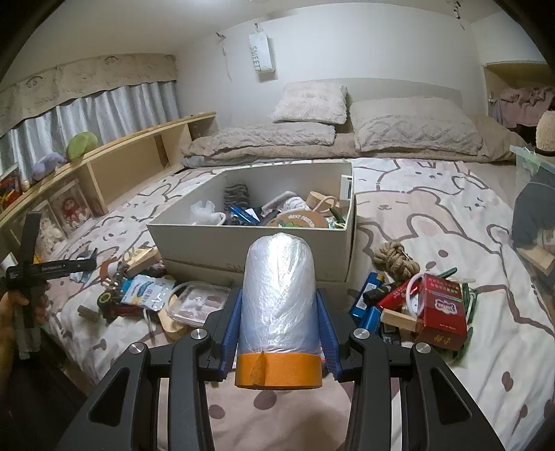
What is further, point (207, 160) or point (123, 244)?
point (207, 160)

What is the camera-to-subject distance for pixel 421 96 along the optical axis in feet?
2.65

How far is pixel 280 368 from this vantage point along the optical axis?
0.239 feet

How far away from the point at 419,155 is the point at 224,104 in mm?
1278

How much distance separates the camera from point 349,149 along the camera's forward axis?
0.84m

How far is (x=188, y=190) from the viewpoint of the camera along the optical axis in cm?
79.6

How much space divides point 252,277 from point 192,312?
183 millimetres

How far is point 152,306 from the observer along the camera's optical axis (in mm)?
261

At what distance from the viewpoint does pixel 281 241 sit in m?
0.11

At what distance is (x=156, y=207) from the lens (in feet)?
2.29

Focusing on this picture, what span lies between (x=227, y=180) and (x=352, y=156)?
60.1 cm

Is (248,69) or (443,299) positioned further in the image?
(248,69)

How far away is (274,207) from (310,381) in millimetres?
418

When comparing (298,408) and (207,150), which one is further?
(207,150)

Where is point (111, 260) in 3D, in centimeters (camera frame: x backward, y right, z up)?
(-42.3, -43.2, -5.5)

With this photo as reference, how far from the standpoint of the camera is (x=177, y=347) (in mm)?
67

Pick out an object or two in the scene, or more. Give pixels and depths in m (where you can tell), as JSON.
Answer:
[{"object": "bed", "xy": [451, 194], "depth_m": 0.435}, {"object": "white cardboard box", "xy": [250, 239]}, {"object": "blue-and-white sachet", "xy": [147, 290], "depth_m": 0.288}, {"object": "clear lidded tub", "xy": [199, 302]}, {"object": "red box", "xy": [442, 309], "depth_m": 0.163}]

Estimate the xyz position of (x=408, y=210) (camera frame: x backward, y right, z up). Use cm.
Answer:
(-41.9, 29.2, 6.4)
